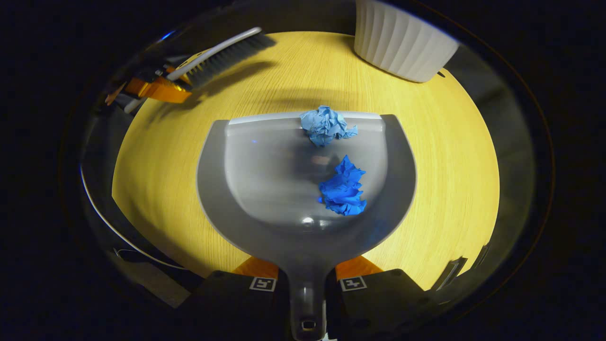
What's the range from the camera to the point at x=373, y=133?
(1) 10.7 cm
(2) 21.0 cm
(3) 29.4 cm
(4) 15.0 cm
(4) 15.0 cm
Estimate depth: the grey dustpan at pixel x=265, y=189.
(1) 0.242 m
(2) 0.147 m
(2) 0.147 m
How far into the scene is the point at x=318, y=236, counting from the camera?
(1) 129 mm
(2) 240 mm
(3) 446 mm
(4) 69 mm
(1) 129 mm
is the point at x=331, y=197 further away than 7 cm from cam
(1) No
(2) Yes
(2) Yes
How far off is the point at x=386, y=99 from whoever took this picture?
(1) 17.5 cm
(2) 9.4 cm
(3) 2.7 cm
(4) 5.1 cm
(1) 17.5 cm
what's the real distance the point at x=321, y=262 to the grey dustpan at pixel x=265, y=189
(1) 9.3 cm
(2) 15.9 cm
(1) 9.3 cm
